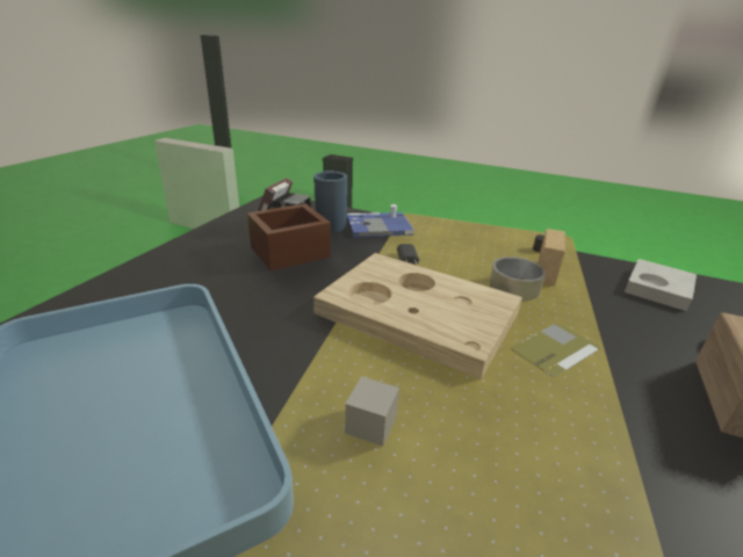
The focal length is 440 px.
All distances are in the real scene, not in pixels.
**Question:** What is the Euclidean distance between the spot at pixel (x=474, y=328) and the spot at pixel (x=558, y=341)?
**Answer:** approximately 10.2 cm

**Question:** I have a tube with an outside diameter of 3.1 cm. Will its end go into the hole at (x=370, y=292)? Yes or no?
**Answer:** yes

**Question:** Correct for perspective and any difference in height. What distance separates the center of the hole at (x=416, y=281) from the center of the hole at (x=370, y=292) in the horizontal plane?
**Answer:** approximately 6.5 cm

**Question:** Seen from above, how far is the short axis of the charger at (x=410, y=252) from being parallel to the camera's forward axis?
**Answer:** approximately 85 deg

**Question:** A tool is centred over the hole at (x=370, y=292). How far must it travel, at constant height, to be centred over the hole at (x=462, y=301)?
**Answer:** approximately 10.7 cm

